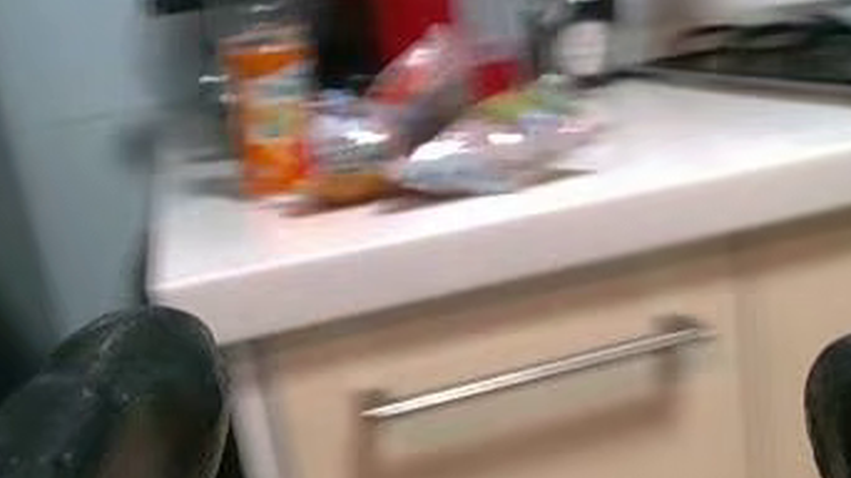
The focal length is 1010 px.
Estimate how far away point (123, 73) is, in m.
0.996
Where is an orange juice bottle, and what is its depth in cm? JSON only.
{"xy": [257, 23], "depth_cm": 63.8}
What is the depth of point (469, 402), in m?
0.552
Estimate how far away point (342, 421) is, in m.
0.536
